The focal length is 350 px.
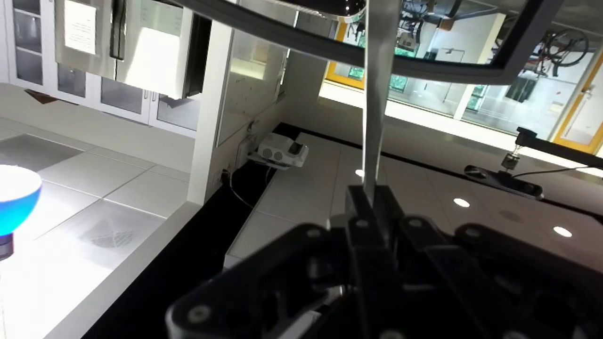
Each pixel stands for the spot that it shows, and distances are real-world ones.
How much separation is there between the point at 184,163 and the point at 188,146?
222 mm

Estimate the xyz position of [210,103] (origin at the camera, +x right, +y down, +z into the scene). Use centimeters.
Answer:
(-65.2, -46.7, 241.5)

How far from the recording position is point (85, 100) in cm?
300.4

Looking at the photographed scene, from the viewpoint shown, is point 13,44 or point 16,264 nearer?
point 16,264

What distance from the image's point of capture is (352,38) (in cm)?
544.5

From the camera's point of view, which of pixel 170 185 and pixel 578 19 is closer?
pixel 170 185

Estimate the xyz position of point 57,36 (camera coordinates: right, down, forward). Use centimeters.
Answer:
(-167.4, -90.6, 235.0)

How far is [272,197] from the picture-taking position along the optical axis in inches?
122.19

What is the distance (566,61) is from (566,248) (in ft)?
10.136

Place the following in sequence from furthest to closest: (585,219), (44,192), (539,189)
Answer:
1. (585,219)
2. (44,192)
3. (539,189)

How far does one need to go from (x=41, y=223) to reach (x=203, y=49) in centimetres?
163.4

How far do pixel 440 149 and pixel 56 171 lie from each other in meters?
4.502

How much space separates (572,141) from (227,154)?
5.203 meters

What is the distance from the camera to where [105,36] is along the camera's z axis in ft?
7.510

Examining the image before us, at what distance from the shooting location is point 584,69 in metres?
4.982

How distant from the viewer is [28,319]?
1.733m

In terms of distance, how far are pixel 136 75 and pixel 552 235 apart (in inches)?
166.61

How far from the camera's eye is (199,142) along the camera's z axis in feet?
8.384

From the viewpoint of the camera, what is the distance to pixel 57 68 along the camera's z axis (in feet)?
9.598

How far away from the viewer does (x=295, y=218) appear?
288.1 centimetres

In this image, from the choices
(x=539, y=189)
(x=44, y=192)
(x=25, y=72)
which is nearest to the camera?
(x=539, y=189)

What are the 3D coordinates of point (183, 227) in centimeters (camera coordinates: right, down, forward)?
(-85.0, 40.6, 243.5)

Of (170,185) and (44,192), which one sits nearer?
(44,192)
